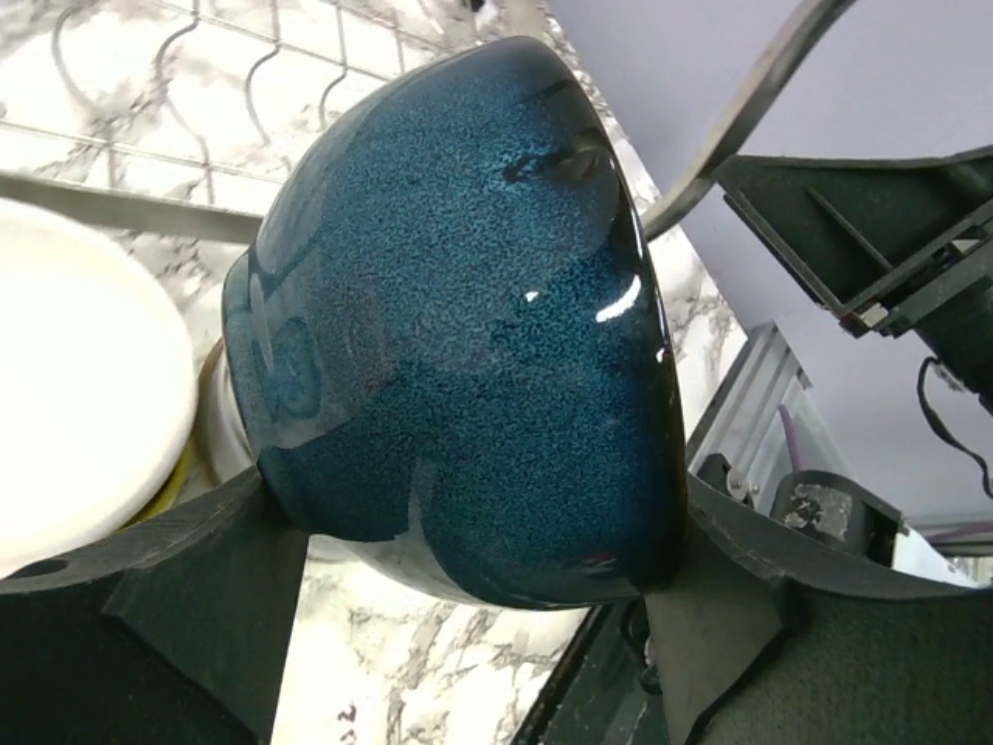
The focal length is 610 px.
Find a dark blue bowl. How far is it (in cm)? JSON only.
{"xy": [446, 337], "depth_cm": 8.6}
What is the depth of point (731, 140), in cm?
31.2
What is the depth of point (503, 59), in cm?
9.8
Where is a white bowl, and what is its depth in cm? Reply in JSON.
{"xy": [98, 376], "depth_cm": 21.6}
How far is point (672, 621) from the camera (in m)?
0.111
